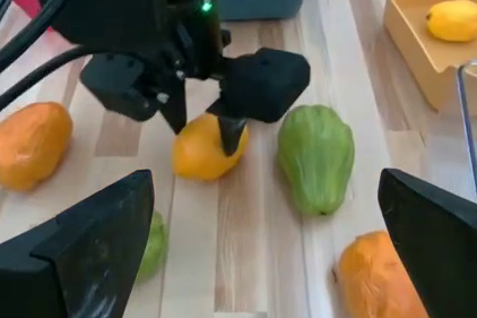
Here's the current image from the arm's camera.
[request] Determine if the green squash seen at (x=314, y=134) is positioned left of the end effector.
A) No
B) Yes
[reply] A
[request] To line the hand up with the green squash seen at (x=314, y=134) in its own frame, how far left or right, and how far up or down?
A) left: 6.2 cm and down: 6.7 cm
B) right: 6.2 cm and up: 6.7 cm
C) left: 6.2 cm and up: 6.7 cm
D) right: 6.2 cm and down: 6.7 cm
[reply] D
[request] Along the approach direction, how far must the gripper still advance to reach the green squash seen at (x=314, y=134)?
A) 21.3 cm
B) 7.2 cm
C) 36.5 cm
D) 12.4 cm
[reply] A
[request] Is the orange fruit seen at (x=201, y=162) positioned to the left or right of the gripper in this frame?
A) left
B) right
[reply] A
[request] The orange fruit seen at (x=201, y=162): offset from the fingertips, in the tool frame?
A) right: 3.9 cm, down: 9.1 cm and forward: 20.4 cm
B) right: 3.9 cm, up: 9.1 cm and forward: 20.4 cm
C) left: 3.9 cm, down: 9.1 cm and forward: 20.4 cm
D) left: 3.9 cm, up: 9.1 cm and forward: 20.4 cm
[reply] C
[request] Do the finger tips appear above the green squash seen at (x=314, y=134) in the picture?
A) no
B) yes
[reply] A
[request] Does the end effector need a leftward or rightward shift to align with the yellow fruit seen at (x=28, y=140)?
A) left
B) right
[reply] A
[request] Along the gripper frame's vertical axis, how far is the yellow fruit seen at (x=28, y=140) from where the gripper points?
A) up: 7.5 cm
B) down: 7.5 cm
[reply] B
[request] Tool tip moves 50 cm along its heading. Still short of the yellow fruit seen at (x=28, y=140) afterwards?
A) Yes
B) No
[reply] B
